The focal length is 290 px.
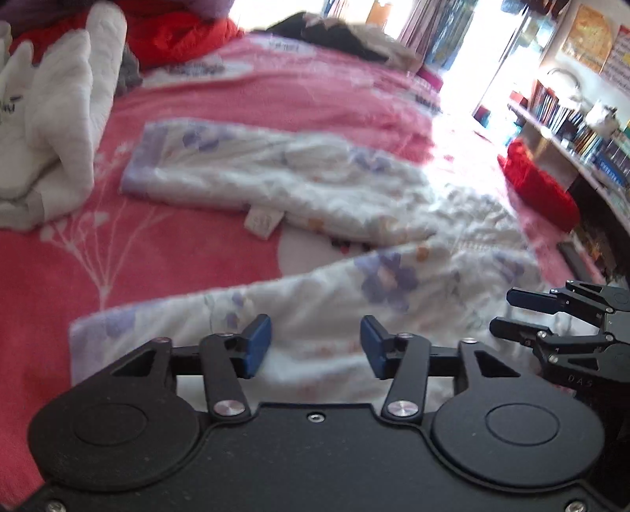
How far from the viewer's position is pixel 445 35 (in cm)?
159.2

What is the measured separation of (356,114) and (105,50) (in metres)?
0.378

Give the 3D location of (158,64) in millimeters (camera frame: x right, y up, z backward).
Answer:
(-281, 337, -384)

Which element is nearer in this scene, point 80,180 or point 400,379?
point 400,379

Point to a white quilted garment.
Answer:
(59, 118)

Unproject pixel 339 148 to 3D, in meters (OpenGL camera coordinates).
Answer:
(0.025, 0.114, -0.303)

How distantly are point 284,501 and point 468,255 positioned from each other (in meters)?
0.271

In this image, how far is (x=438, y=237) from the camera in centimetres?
24.6

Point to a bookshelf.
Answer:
[570,126]

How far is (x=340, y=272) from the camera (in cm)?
19.6

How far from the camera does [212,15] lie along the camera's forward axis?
45.2 cm

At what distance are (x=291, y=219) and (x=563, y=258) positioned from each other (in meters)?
0.508

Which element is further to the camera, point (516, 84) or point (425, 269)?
point (516, 84)

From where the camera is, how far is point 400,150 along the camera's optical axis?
0.378m

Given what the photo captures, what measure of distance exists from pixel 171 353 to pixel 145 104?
34.6 cm

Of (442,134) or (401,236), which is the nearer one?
(401,236)

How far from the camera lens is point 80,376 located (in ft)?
0.331

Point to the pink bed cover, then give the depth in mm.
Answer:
[138, 256], 174 mm

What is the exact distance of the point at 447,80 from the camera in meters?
1.707

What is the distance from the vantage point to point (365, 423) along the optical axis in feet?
0.182
